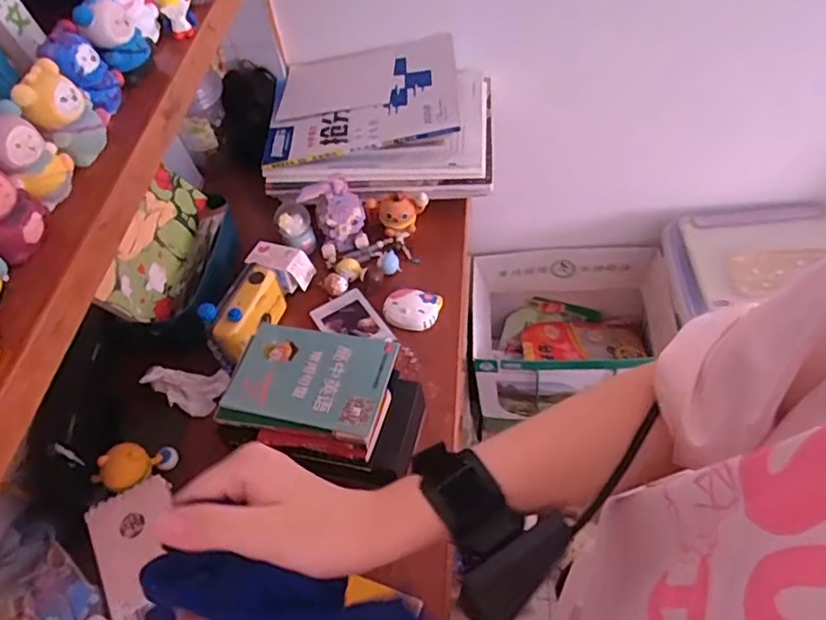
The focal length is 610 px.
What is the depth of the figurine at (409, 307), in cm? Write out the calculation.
Edge pixels: (382, 307), (442, 307)
Real size ~ 7.0 cm
Size in pixels = 442 - 382 = 60 px
Depth = focal length * real size / size in pixels = 610 * 7.0 / 60 = 71.2 cm
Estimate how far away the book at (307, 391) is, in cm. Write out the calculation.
Edge pixels: (233, 371), (384, 394)
Real size ~ 14.2 cm
Size in pixels = sqrt((384 - 233)**2 + (394 - 371)**2) = 153 px
Depth = focal length * real size / size in pixels = 610 * 14.2 / 153 = 56.6 cm
